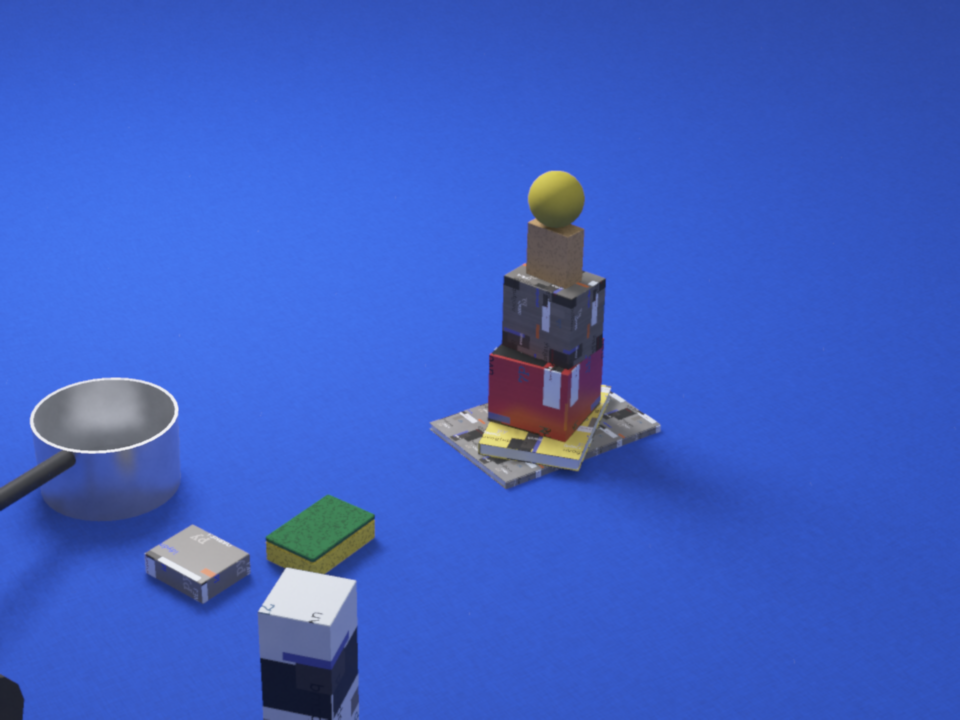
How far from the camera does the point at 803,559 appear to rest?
2053 mm

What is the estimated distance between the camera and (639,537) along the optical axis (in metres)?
2.085

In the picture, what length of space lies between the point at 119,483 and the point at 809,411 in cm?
88.3

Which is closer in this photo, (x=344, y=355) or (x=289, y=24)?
(x=344, y=355)

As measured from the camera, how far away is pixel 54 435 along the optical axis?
2.177 m

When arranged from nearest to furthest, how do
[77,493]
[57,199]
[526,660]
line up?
1. [526,660]
2. [77,493]
3. [57,199]

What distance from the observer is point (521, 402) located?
2215mm

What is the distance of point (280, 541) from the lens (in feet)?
6.592

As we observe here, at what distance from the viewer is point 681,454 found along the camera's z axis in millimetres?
2243

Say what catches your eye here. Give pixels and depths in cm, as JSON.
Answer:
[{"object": "box", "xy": [197, 563], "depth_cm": 197.9}]

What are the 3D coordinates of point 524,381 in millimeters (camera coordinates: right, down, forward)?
(54, 26, 2198)

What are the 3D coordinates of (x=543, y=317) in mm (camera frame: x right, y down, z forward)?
(76, -51, 2165)

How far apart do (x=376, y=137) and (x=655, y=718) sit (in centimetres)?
154.9

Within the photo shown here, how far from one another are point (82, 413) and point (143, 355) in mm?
251

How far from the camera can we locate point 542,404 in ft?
7.221

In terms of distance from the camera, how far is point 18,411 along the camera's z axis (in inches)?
90.75

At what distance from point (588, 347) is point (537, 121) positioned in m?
1.084

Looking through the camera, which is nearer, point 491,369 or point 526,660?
point 526,660
